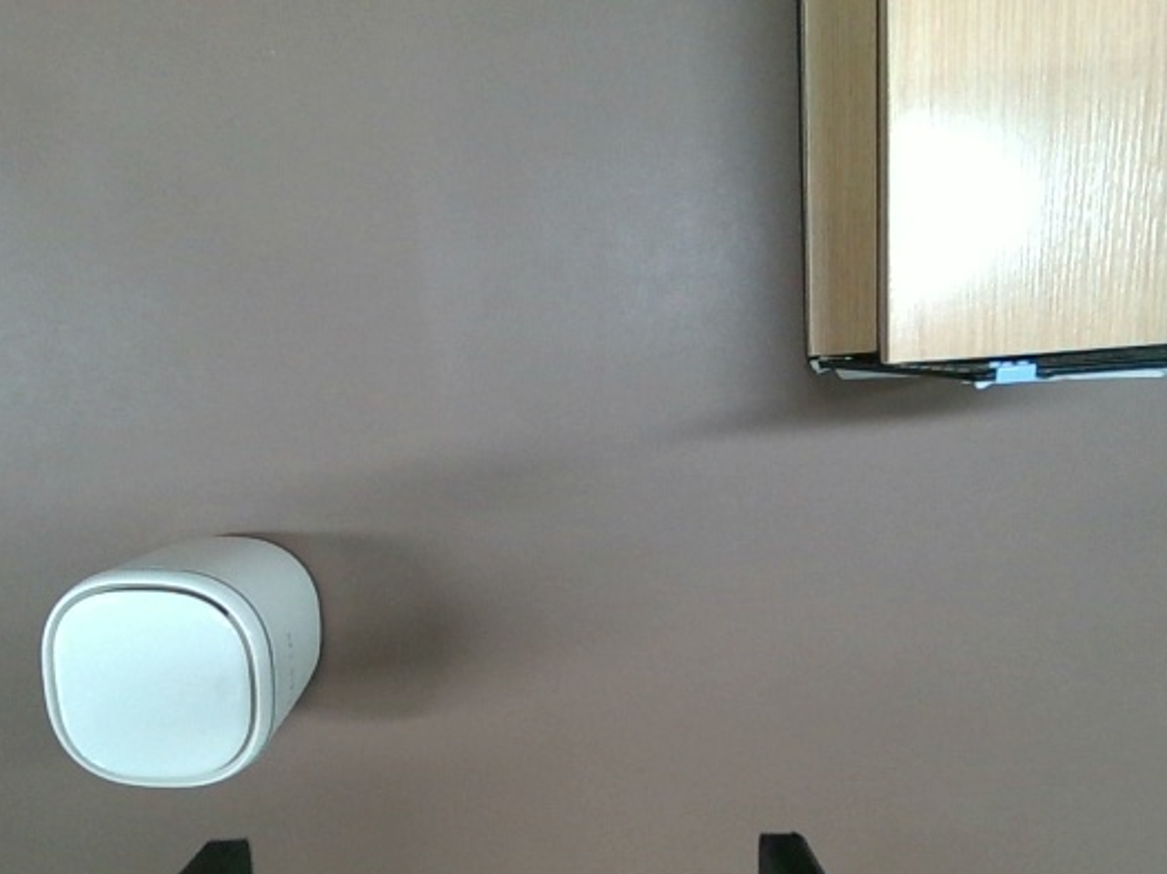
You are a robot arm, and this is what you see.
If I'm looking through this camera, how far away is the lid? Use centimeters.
About 48.6 centimeters
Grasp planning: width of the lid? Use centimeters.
About 12.4 centimeters
